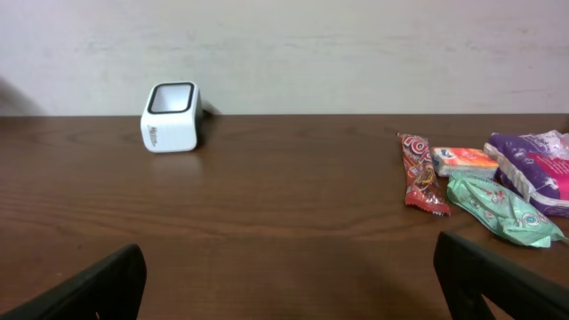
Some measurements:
range to the spot at pixel (365,142) = 501mm
range to the spot at pixel (67,254) = 306mm
range to the spot at pixel (380,201) = 368mm
range to the spot at pixel (338,130) = 546mm
range to the spot at pixel (276,232) = 327mm
range to the spot at pixel (216,117) = 613mm
